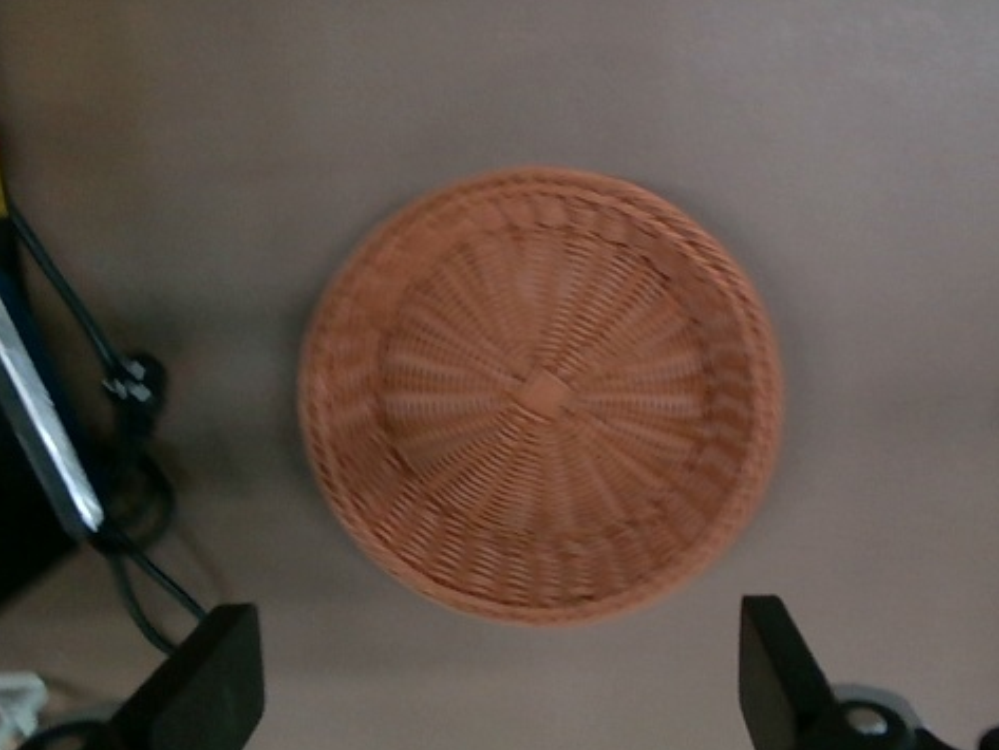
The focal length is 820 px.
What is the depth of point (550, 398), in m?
0.546
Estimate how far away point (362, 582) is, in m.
0.582
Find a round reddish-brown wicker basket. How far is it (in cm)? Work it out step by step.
Pixel: (543, 366)
Endpoints: (300, 397), (780, 397)
Apparent size = 780 − 300 = 480 px
Actual size ≈ 29.0 cm
Distance = focal length × actual size / apparent size = 820 × 29.0 / 480 = 49.5 cm
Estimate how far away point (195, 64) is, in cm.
50.0
